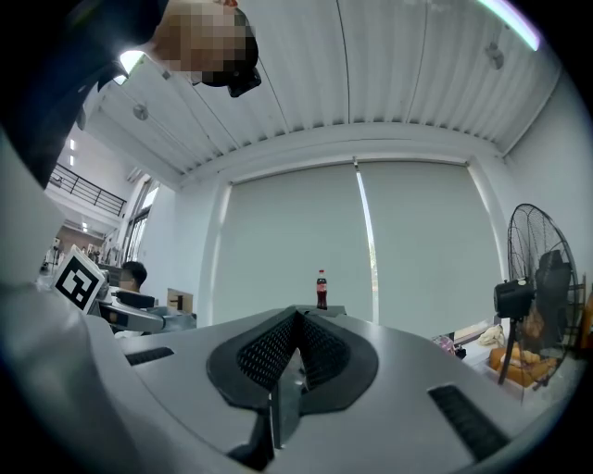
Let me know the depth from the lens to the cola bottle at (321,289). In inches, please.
30.3
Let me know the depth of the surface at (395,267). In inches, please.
42.7
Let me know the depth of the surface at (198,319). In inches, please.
46.5
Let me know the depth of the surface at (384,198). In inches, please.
50.6
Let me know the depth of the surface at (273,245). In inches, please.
56.1
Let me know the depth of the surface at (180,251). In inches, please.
59.4
